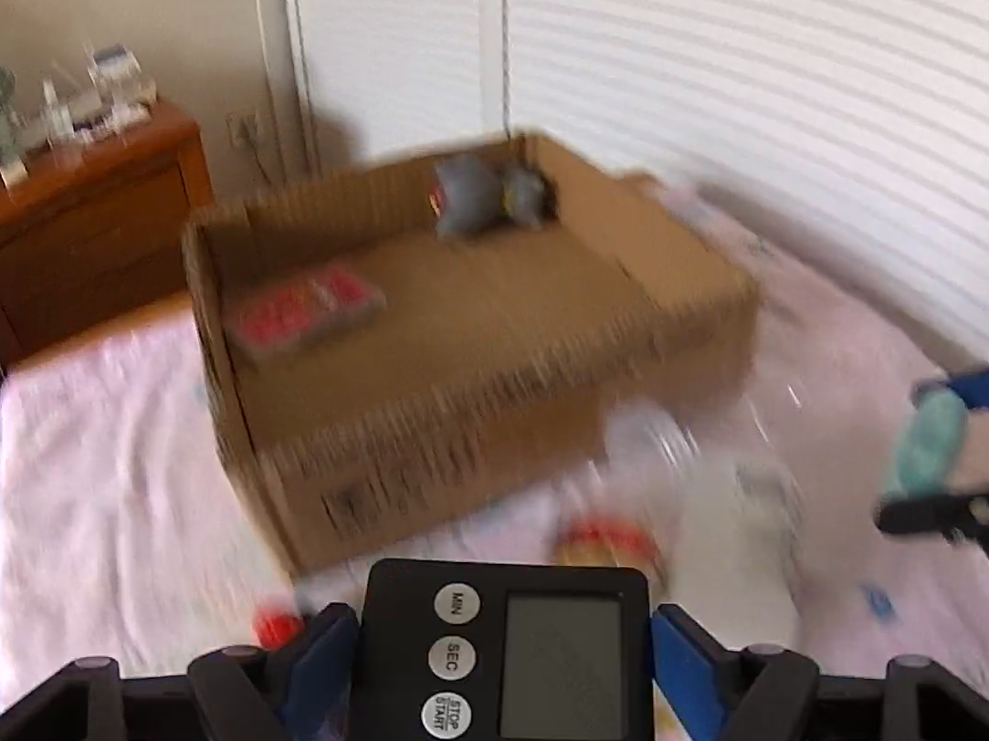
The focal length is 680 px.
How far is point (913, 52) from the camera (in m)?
0.39
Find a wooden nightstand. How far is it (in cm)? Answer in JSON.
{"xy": [85, 236], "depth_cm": 91.9}
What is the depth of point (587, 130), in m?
0.72
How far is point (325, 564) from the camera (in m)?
0.28
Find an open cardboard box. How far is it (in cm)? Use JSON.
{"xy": [514, 410], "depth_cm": 27.0}
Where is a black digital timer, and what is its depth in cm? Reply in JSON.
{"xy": [514, 670], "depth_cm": 13.5}
